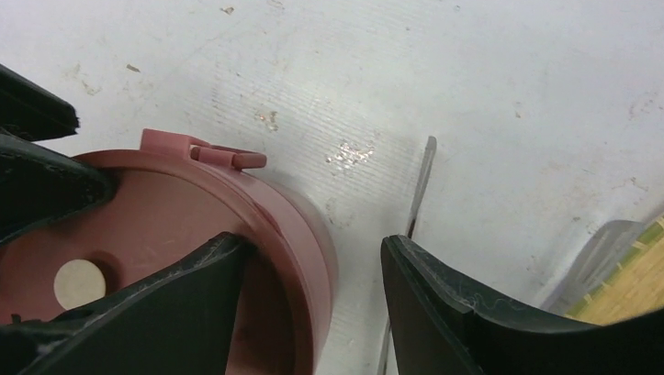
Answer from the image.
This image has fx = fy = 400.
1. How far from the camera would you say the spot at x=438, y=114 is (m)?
0.303 meters.
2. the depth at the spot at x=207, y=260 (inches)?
4.3 inches.
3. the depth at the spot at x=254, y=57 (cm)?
31.5 centimeters.
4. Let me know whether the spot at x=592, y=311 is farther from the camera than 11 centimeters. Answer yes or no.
Yes.
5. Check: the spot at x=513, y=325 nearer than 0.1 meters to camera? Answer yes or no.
Yes.
